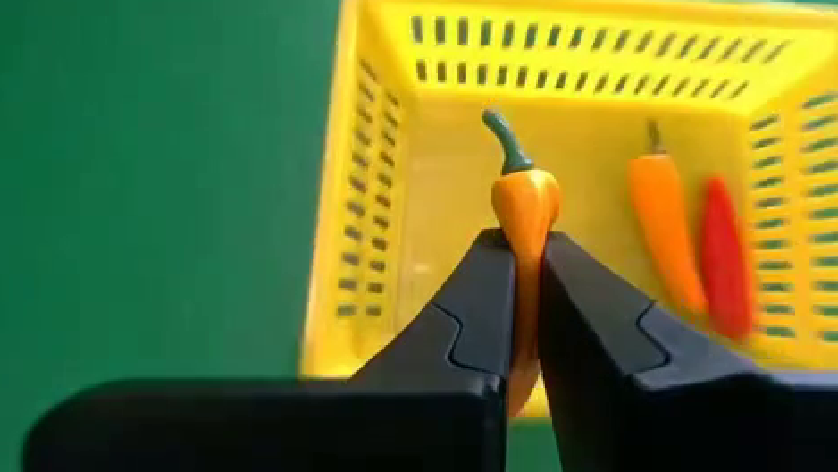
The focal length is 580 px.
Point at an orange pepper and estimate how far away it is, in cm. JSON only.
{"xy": [522, 211], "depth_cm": 9.8}
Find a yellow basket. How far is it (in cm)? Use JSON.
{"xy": [604, 58], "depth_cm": 18.5}
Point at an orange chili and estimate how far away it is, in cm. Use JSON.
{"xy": [667, 227], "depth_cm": 19.3}
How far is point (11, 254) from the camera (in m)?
0.197
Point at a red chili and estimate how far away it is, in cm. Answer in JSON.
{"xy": [724, 256], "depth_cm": 19.1}
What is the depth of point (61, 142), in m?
0.206
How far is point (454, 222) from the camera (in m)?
0.200
